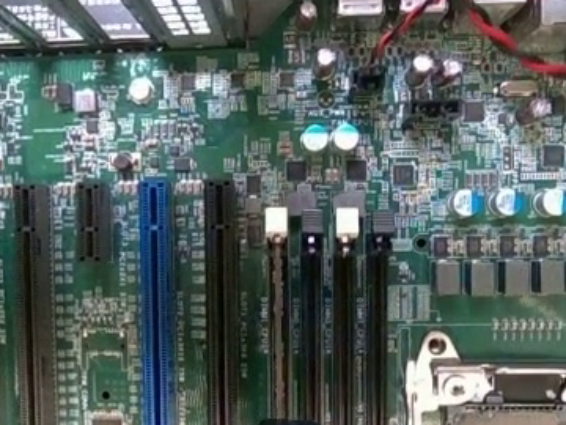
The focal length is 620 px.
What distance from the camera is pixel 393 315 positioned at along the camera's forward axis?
0.20 metres

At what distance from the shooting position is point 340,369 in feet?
0.64

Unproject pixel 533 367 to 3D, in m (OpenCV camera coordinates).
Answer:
(0.076, 0.047, 0.190)

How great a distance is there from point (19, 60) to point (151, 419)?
12.5 centimetres

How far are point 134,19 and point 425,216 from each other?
10.6 cm

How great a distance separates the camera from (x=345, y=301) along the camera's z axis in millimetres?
195

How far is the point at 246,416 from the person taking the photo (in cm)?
19.6

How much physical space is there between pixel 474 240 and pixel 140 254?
0.10 meters

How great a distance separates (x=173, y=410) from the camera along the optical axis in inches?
7.69

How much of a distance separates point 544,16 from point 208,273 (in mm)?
119

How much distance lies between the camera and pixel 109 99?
20.2cm

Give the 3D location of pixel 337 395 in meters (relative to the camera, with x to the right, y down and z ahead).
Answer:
(0.017, 0.058, 0.194)

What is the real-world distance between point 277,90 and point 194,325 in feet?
0.26

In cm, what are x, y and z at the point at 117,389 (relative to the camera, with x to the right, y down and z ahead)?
(-5.5, 5.9, 19.8)

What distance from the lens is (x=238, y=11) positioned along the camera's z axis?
18.4 cm

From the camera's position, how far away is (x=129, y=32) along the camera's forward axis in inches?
7.47

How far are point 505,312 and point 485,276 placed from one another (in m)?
0.02

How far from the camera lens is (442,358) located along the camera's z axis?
0.20m
